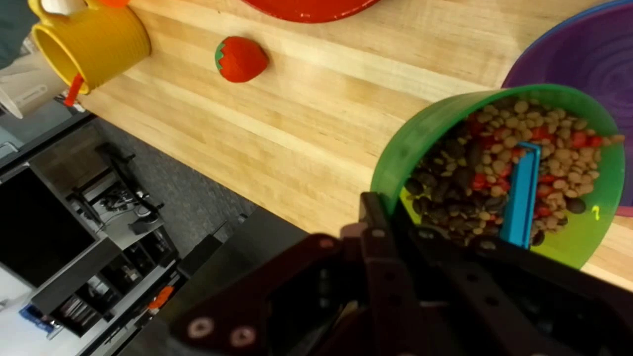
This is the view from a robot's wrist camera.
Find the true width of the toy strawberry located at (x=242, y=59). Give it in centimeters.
around 4.9 centimeters
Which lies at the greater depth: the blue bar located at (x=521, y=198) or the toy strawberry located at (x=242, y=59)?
the toy strawberry
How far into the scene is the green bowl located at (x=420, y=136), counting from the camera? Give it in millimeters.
around 152 millimeters
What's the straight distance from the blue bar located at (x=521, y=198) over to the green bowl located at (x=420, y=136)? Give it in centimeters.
around 6.2 centimeters
